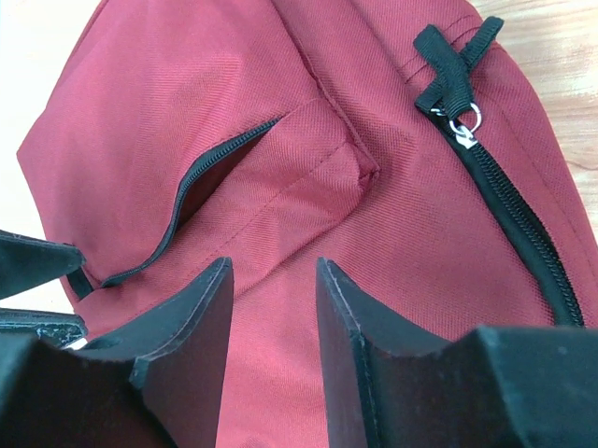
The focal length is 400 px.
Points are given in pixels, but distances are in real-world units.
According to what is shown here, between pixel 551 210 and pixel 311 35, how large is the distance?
12.9cm

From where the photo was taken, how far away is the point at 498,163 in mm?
165

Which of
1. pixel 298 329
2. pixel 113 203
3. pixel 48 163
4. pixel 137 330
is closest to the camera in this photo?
pixel 137 330

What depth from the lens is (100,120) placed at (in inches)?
9.40

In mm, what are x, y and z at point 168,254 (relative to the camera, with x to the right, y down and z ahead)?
(-73, 17, 221)

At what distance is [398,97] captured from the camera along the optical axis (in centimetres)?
17.9

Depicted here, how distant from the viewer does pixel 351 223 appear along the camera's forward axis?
0.188 m

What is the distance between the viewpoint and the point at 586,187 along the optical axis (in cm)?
21.7

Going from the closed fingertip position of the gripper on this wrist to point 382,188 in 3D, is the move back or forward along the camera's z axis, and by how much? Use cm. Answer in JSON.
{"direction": "forward", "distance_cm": 3.3}

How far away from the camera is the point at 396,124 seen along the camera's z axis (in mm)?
177

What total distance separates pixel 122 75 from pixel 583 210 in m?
0.239

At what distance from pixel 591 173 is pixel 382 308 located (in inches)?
7.18

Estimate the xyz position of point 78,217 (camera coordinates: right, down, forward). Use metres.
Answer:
(-0.145, -0.004, 0.253)

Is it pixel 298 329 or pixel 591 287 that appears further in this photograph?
pixel 298 329

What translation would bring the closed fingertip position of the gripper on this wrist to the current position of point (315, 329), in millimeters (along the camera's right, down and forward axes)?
(24, 37, 59)

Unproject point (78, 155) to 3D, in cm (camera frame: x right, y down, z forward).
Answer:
(-14.2, -4.4, 24.9)

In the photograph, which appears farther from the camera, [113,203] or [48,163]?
[48,163]

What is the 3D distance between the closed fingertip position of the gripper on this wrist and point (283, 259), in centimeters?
5.0

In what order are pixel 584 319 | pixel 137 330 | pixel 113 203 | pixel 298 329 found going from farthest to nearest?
pixel 113 203 → pixel 298 329 → pixel 584 319 → pixel 137 330

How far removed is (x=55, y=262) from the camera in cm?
22.6

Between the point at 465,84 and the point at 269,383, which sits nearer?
the point at 465,84

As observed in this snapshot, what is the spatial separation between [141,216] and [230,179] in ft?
0.215

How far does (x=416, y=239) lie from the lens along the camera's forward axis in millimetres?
178

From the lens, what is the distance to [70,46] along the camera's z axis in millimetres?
490

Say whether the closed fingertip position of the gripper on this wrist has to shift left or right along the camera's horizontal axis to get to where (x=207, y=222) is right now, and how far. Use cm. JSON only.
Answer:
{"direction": "left", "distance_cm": 3.2}

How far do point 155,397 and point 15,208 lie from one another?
0.633 meters

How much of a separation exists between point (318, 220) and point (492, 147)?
78 millimetres
